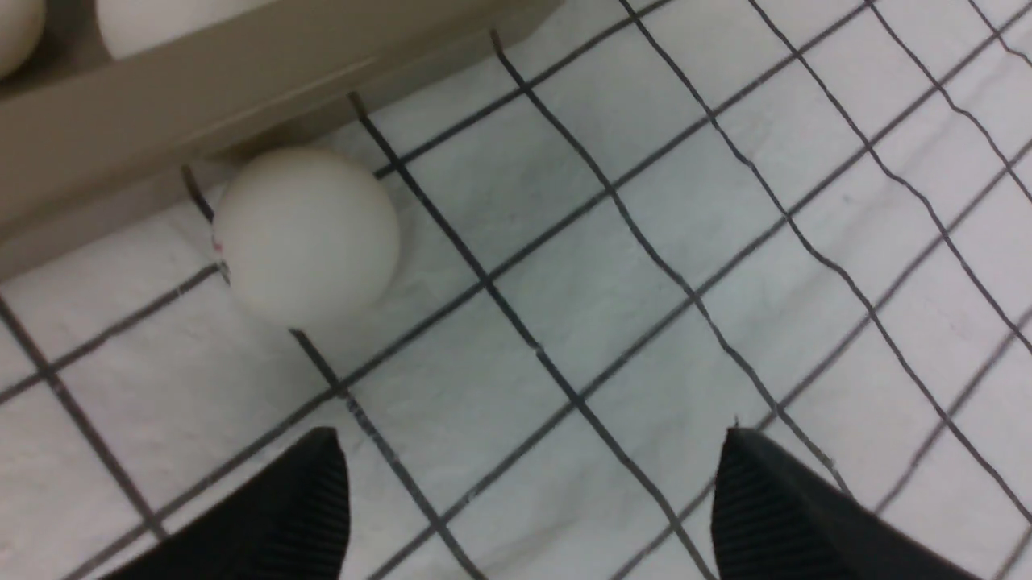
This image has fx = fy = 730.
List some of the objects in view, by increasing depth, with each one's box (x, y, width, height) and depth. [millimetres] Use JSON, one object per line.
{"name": "beige box", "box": [0, 0, 561, 280], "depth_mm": 89}
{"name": "white ball", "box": [214, 148, 187, 180], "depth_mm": 158}

